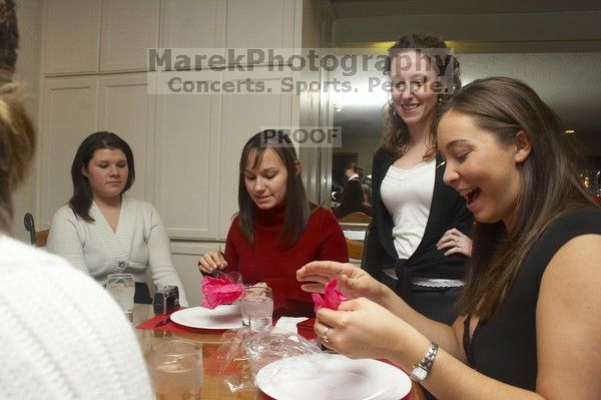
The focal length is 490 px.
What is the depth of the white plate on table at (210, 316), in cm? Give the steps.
Edge pixels: (170, 319), (241, 315)
Actual size ~ 19.4 cm
Apparent size = sqrt((241 - 170)**2 + (319 - 315)**2) = 71 px
Distance from the camera = focal length * actual size / apparent size = 490 * 19.4 / 71 = 133.9 cm
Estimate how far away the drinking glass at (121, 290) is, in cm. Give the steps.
Edge pixels: (125, 273), (125, 313)
Actual size ~ 10.4 cm
Apparent size = 313 - 273 = 40 px
Distance from the camera = focal length * actual size / apparent size = 490 * 10.4 / 40 = 127.4 cm
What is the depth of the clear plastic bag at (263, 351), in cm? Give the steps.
Edge pixels: (229, 389), (314, 341)
Actual size ~ 20.3 cm
Apparent size = sqrt((314 - 229)**2 + (389 - 341)**2) = 98 px
Distance from the camera = focal length * actual size / apparent size = 490 * 20.3 / 98 = 101.5 cm
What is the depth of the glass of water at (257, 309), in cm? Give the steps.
Edge pixels: (257, 284), (257, 330)
Actual size ~ 11.0 cm
Apparent size = 330 - 284 = 46 px
Distance from the camera = focal length * actual size / apparent size = 490 * 11.0 / 46 = 117.2 cm
